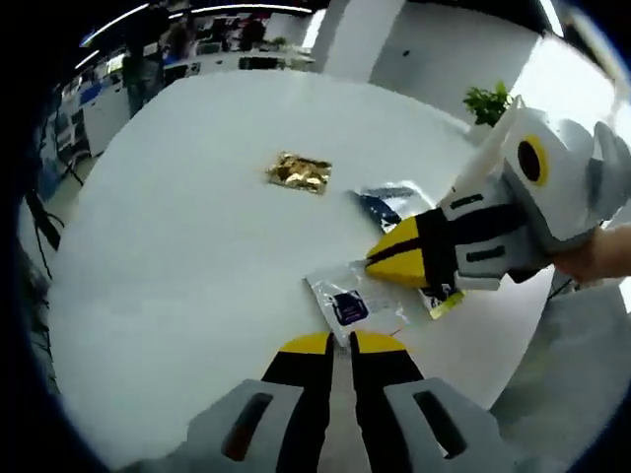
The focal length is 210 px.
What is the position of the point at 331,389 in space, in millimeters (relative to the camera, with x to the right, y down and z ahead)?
(-3, 90, 105)

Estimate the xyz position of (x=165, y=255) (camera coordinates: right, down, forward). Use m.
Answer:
(-0.135, 0.010, 0.123)

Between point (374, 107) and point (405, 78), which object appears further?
point (405, 78)

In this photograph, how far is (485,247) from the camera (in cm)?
10.7

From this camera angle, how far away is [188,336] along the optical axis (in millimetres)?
99

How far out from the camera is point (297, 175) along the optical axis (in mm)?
214

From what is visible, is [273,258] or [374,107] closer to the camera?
[273,258]

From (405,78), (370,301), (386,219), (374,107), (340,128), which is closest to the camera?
(370,301)

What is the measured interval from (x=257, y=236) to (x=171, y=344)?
108mm

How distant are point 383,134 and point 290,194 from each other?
0.899ft

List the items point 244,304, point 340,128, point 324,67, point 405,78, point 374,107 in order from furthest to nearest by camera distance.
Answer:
point 405,78, point 324,67, point 374,107, point 340,128, point 244,304

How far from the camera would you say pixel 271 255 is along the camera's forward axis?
152 millimetres

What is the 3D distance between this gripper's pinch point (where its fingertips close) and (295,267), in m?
0.050

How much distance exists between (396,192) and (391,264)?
0.418 ft

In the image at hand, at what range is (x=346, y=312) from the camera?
0.457 feet

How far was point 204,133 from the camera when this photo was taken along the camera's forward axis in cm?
23.2

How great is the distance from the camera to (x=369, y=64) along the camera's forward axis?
1.965m

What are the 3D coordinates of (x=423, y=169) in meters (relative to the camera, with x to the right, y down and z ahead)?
(0.145, -0.122, 0.313)

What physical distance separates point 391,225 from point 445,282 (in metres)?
0.091

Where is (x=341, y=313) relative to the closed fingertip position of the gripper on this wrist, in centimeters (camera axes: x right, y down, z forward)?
(0.6, -0.2, 1.4)

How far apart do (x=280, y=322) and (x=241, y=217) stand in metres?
0.095

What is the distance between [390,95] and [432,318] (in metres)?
1.049

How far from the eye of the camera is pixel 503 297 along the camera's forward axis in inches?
7.42

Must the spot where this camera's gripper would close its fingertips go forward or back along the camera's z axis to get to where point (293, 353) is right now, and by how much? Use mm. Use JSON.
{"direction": "back", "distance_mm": 40}

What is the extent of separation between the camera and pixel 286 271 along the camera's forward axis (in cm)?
14.7

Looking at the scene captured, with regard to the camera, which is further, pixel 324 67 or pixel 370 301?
pixel 324 67

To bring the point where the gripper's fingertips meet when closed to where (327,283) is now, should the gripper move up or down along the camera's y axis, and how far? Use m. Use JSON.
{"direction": "up", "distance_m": 0.021}
